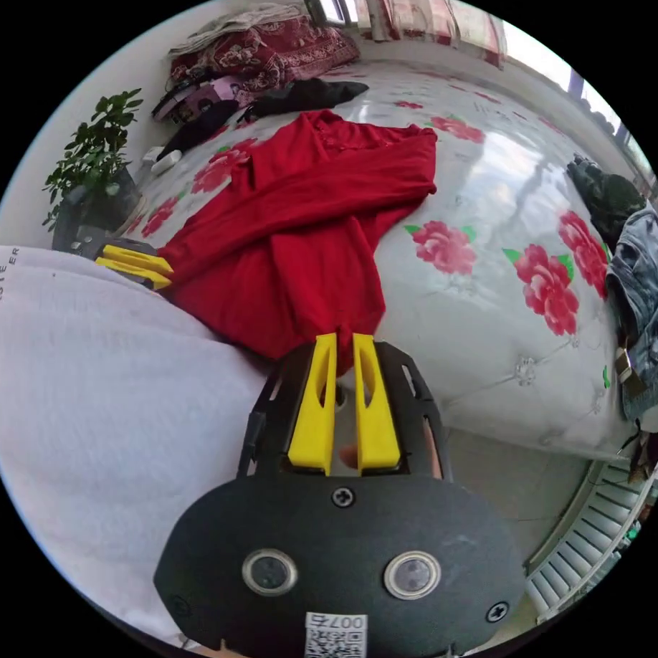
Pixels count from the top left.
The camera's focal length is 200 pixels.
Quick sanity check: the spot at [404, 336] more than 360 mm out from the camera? no
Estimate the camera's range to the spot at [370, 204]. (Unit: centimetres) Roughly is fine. About 21 cm.
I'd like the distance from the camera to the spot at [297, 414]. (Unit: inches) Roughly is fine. I'd say 3 in.
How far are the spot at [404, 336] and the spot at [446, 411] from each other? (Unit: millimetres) ~88 mm
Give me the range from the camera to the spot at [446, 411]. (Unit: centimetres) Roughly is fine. Around 17 cm.
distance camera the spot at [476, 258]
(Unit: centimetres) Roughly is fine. The depth is 19 cm.
